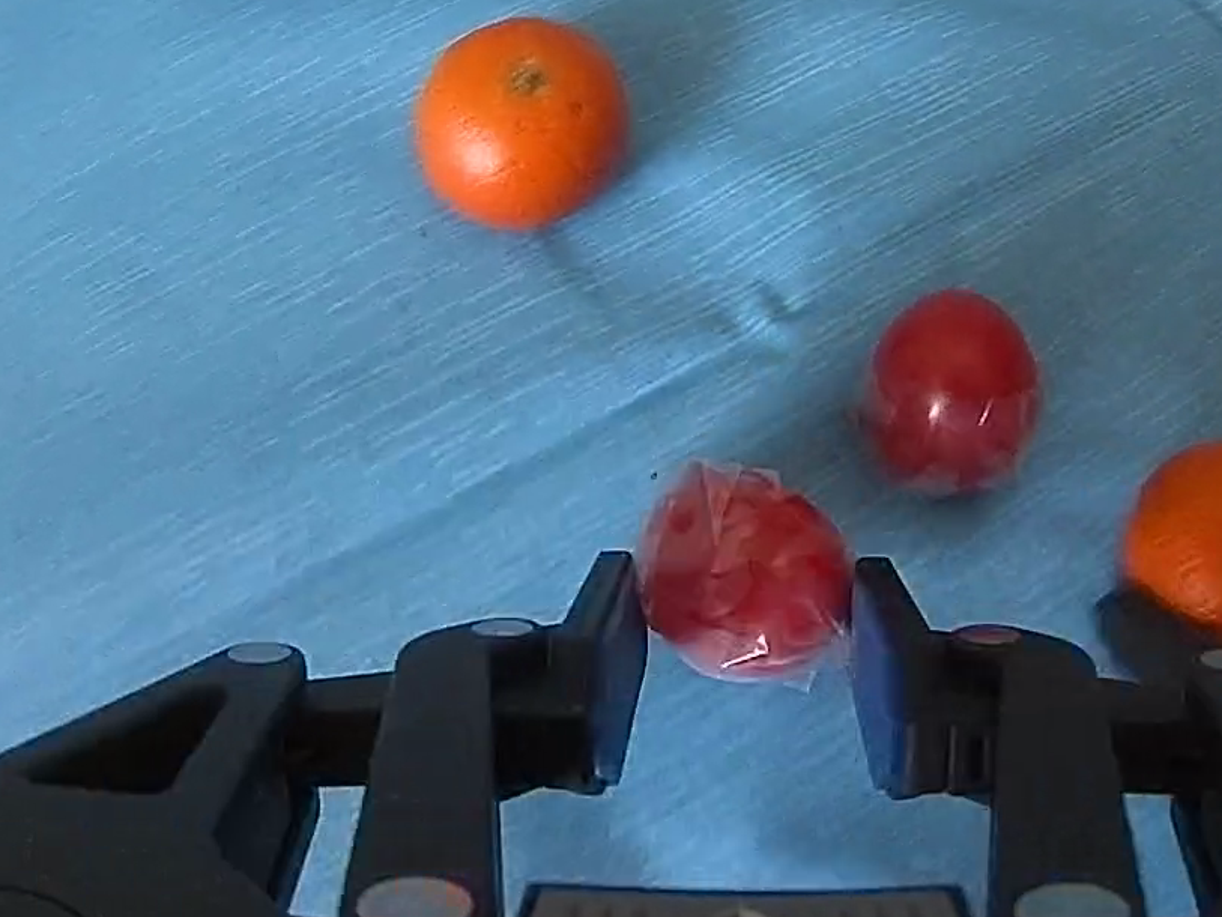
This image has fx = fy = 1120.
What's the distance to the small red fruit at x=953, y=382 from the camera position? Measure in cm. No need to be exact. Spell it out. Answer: Seventeen centimetres.
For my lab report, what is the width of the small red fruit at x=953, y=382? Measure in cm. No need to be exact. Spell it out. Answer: Three centimetres.
